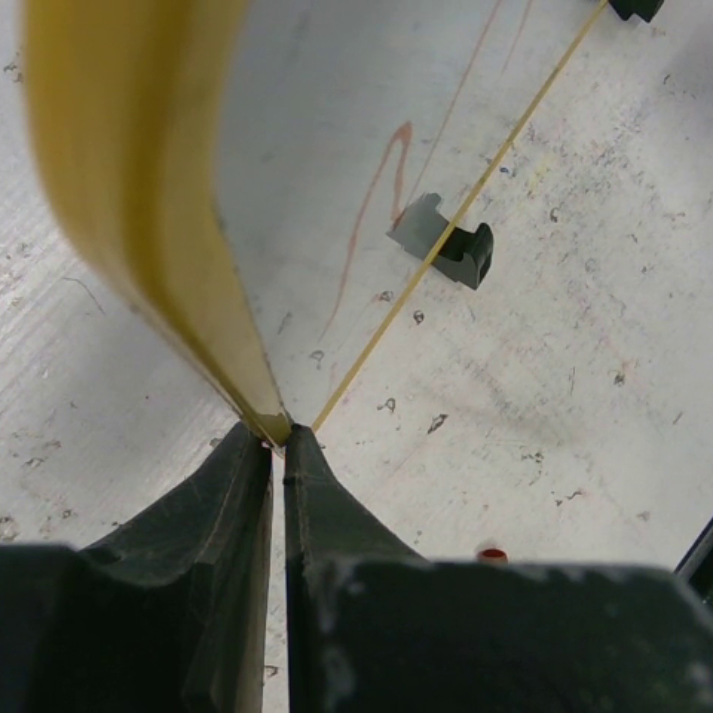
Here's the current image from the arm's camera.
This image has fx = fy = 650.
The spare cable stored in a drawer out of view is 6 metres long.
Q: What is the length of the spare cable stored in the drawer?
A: 6 metres
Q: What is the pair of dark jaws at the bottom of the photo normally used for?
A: The jaws are normally used for grasping and holding objects.
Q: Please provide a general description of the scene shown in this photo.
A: A dark two-fingered gripper holds a yellow, flexible item between its tips, close to the camera. Below it is a pale, marked surface crossed by a thin yellow strand, with a small dark clip-like piece beneath the strand. A small part of a reddish-orange object is visible just beyond the gripper.
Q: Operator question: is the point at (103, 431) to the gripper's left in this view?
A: yes
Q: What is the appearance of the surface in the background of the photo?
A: It is a pale, whitish surface with many scuffs, dark marks and some faint reddish lines.
